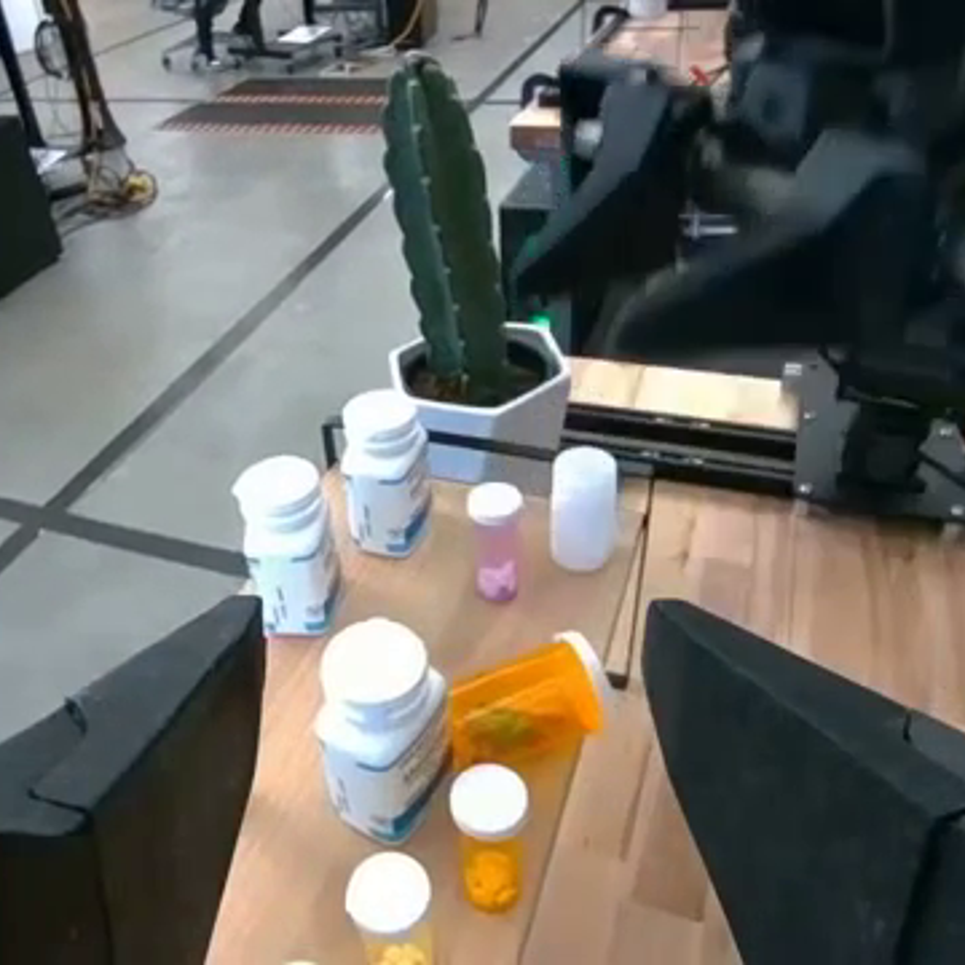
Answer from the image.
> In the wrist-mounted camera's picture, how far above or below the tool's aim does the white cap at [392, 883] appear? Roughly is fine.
down: 16 centimetres
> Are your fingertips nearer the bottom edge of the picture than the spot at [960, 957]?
no
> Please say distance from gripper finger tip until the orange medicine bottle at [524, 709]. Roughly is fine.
27 centimetres
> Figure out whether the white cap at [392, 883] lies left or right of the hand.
left
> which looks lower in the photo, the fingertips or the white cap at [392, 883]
the white cap at [392, 883]
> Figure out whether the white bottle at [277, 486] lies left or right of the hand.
left
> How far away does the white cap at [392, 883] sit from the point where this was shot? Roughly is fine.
28 centimetres
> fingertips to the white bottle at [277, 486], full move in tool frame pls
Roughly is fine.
left: 7 centimetres, down: 8 centimetres and forward: 29 centimetres
